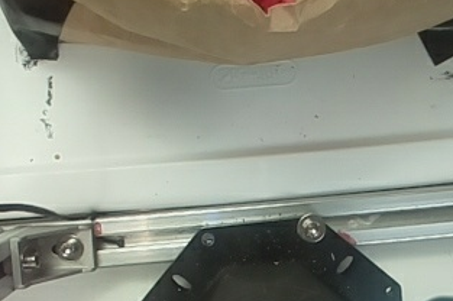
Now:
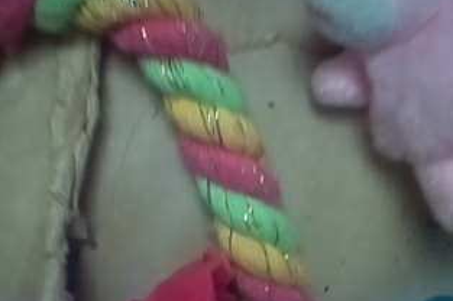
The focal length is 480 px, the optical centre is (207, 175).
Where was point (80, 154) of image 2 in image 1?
out of view
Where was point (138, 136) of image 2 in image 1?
out of view
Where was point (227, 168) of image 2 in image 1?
out of view
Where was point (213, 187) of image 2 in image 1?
out of view
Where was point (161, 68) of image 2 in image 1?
out of view
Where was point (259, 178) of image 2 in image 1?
out of view
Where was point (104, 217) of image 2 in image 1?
out of view
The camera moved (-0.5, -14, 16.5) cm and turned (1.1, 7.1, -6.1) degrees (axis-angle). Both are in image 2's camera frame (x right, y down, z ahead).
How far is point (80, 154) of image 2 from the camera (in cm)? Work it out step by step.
Same point in image 1: out of view, so can't triangulate
Depth by eye ≈ 10.4 cm
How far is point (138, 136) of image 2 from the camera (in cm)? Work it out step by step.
Same point in image 1: out of view, so can't triangulate
Depth by eye ≈ 11.4 cm
